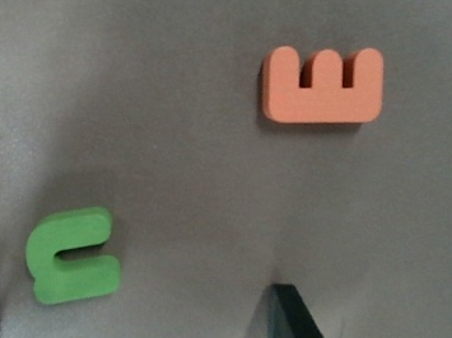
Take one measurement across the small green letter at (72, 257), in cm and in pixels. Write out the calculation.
Real size ≈ 2.5 cm
Edge pixels: (64, 213), (80, 299)
Apparent size = √((80 - 64)² + (299 - 213)²) = 87 px
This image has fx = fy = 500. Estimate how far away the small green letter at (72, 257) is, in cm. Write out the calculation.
Depth = focal length · real size / apparent size = 500 · 2.5 / 87 = 14.4 cm
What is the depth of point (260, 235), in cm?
14.5
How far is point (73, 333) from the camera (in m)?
0.145
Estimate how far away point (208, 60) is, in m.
0.140
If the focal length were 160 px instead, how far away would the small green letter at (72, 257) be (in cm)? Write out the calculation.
Depth = focal length · real size / apparent size = 160 · 2.5 / 87 = 4.6 cm
